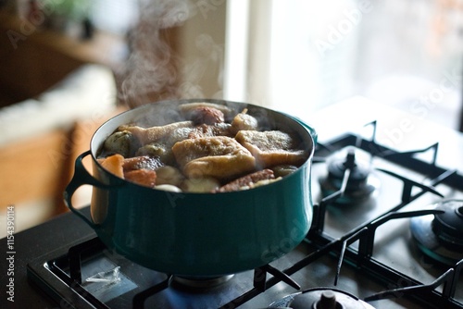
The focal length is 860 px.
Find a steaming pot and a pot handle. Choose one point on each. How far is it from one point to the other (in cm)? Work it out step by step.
Steaming pot: at (197, 215), depth ≈ 83.3 cm
Pot handle: at (79, 182), depth ≈ 88.9 cm
Difference in the image plane ≈ 12.8 cm
Depth difference = 88.9 − 83.3 = 5.6 cm
Total distance = √(difference in the image plane² + depth difference²) = √(12.8² + 5.6²) = 14.0 cm
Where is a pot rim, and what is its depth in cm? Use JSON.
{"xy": [205, 100], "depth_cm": 103.2}
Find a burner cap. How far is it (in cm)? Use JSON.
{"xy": [354, 182], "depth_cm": 115.0}
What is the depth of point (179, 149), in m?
0.929
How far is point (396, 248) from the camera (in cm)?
105.1
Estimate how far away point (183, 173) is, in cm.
91.0
